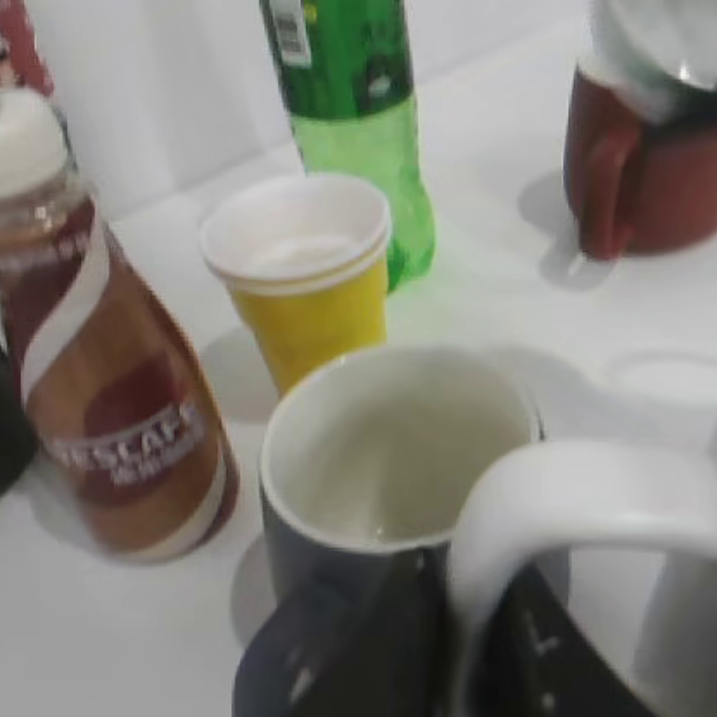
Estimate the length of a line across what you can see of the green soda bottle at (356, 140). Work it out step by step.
Actual span: about 5.5 cm
Opposite edges: (297, 149), (417, 132)
Span in the image = sqrt((417 - 297)^2 + (149 - 132)^2) = 121 px
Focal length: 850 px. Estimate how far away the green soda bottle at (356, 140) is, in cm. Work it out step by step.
Distance = focal length * actual span / span in the image = 850 * 5.5 / 121 = 38.6 cm
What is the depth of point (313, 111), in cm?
36.5
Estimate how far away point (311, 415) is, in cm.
25.1
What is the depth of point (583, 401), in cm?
35.4
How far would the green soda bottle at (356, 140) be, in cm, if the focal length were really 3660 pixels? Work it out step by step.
Distance = focal length * actual span / span in the image = 3660 * 5.5 / 121 = 166.4 cm
